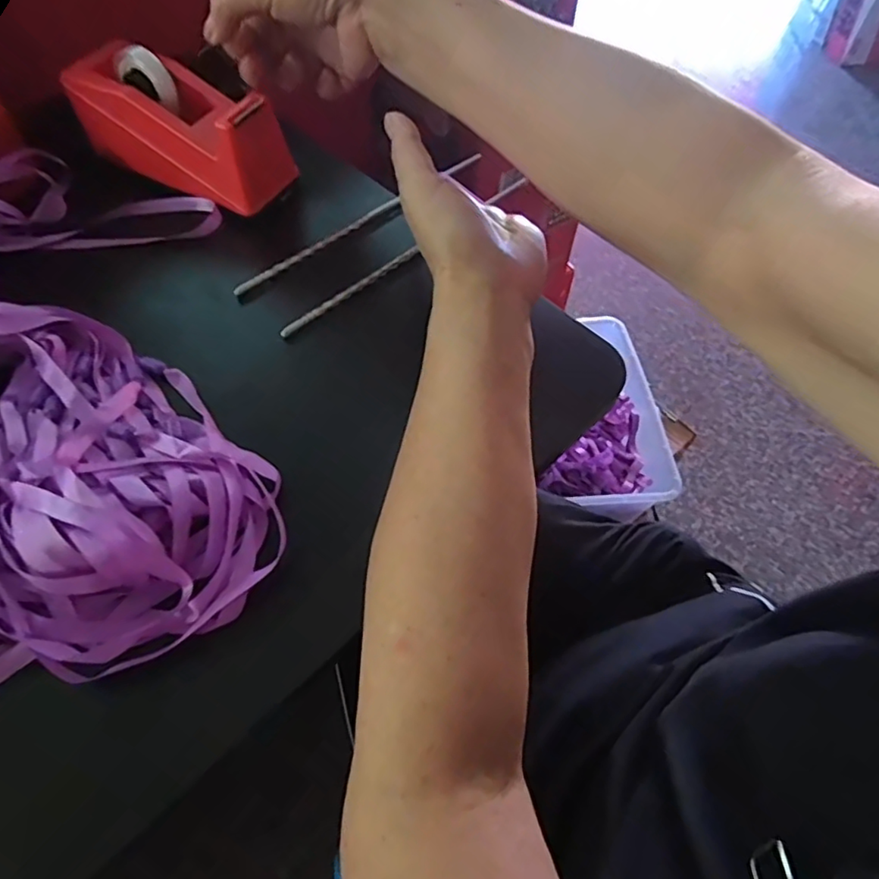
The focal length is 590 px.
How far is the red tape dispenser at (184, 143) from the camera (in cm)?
42.0
